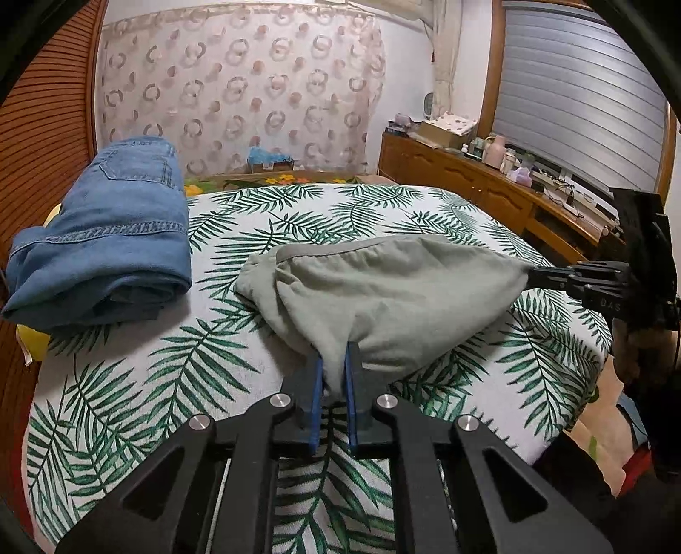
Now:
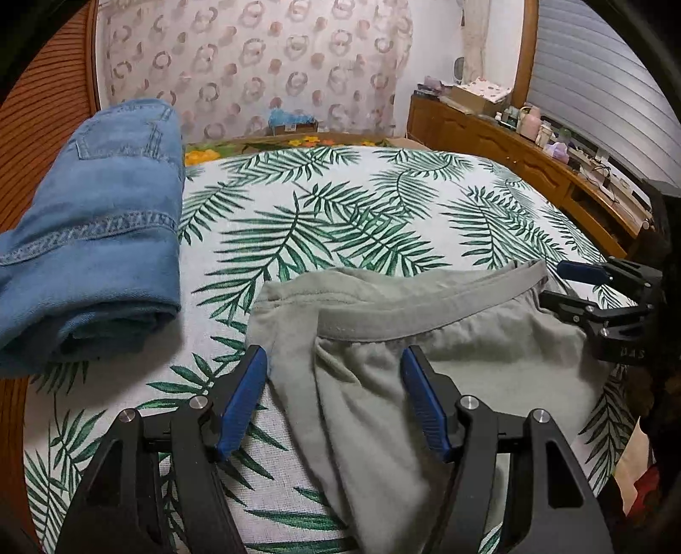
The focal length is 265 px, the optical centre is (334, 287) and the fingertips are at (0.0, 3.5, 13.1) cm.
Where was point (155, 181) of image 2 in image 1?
[171, 202]
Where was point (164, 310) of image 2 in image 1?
[181, 282]
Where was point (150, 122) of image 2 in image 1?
[160, 157]
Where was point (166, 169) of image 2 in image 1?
[177, 195]
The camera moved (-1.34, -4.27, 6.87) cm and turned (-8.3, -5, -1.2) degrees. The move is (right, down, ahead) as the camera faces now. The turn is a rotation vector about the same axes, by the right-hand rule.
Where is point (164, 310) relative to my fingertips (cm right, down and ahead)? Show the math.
Match in image 1: (181, 282)
Lens distortion: too large to triangulate
Depth ≈ 11.2 cm
Right of the camera ≈ -8.5 cm
Down from the camera ≈ 1.2 cm
From the fingertips = (right, down, depth) − fingertips = (-8.5, 1.2, 11.2) − (0.0, 3.5, 13.1) = (-8.5, -2.3, -1.9) cm
If I closed now, would that point be between the fingertips? no
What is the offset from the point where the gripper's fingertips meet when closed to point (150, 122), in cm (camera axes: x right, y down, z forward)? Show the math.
Match in image 1: (160, 157)
Lens distortion: too large to triangulate
Depth ≈ 17.3 cm
Right of the camera ≈ -18.1 cm
Down from the camera ≈ -16.1 cm
From the fingertips = (right, down, depth) − fingertips = (-18.1, -16.1, 17.3) − (0.0, 3.5, 13.1) = (-18.1, -19.6, 4.2) cm
If I closed now, would that point be between the fingertips? no
